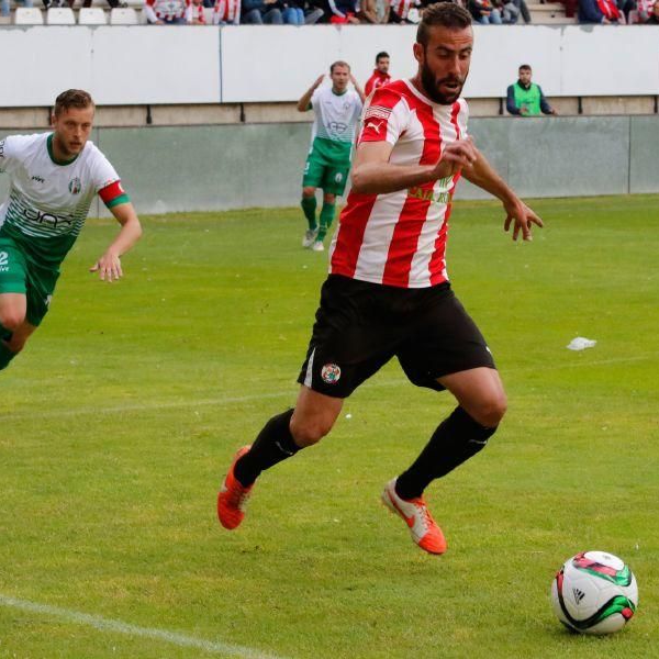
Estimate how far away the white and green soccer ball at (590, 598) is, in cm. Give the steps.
Edge pixels: (551, 592), (639, 593)
Real size ≈ 29.7 cm
Size in the image = √((639 - 551)² + (593 - 592)²) = 88 px
Focal length ≈ 1740 px
Distance from the camera = focal length × real size / size in the image = 1740 × 29.7 / 88 = 587.2 cm
